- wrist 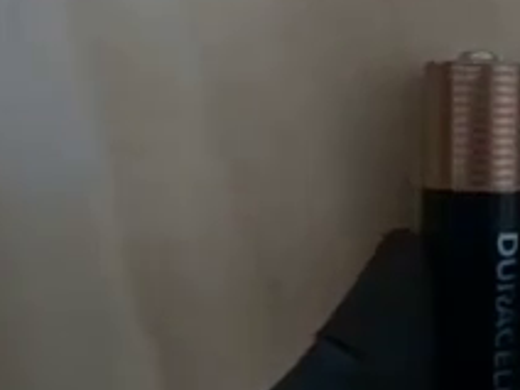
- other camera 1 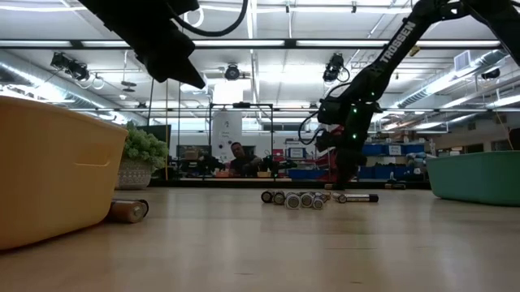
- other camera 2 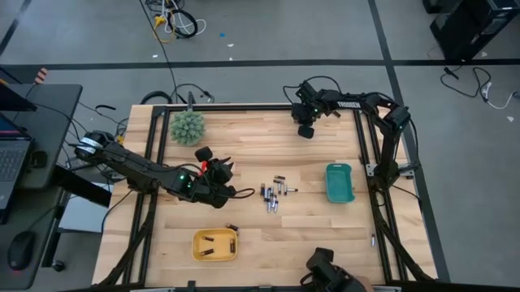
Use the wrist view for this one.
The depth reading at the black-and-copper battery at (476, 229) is 93 mm.
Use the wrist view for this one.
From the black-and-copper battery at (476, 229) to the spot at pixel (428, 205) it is 7 mm.
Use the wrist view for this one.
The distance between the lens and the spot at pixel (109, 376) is 110 mm.
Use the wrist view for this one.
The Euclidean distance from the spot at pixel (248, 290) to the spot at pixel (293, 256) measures 7 mm.
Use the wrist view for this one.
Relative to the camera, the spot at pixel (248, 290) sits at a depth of 108 mm.
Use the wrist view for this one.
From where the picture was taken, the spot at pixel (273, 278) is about 108 mm away.
